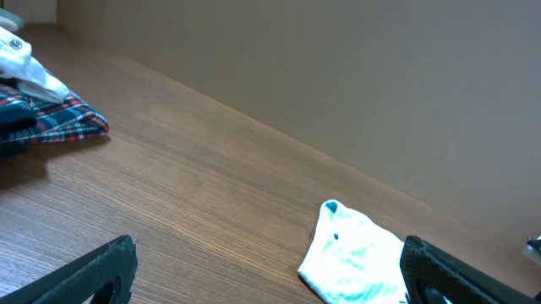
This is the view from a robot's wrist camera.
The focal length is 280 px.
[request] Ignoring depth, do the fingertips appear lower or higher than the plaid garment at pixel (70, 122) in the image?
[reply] Lower.
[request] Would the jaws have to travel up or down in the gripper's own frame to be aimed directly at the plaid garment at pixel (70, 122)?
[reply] down
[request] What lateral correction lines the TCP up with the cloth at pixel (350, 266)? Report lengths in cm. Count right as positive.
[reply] 10.2
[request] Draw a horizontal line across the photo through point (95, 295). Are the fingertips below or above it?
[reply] Above.
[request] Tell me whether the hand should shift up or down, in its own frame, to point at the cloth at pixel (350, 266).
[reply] down
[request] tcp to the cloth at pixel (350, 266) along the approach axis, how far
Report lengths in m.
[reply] 0.180
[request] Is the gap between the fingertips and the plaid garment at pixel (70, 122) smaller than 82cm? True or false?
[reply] True.
